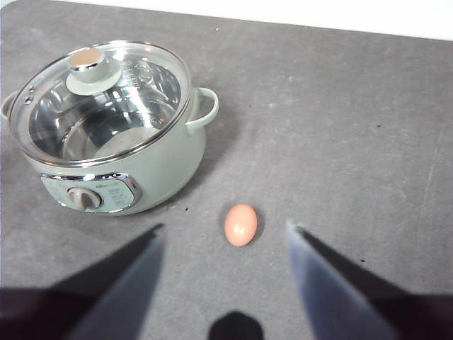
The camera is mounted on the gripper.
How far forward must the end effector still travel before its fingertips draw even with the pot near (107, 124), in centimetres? 39.9 centimetres or so.
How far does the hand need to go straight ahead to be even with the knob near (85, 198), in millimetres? 232 millimetres more.
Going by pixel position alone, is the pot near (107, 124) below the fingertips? No.
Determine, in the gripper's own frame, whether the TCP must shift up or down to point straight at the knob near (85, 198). Go down.
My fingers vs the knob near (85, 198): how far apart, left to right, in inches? From here, 6.9 inches left.
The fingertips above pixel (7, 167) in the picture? No.
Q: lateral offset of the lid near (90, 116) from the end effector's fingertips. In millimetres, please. Looks like 223 millimetres left.
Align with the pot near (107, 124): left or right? Left, judging by the image.
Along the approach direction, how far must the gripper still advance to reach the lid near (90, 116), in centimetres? That'd be 38.7 centimetres.
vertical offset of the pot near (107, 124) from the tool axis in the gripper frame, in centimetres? Move 4.9 centimetres down.
